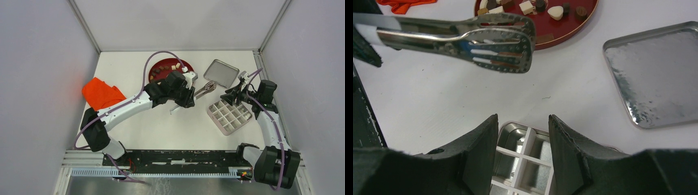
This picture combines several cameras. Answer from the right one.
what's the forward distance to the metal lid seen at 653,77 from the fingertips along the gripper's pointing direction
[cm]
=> Approximately 14.4 cm.
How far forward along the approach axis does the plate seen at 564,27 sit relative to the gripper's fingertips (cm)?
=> Approximately 28.6 cm.
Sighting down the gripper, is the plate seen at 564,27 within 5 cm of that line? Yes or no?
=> No.
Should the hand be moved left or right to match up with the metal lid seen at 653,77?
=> Right.
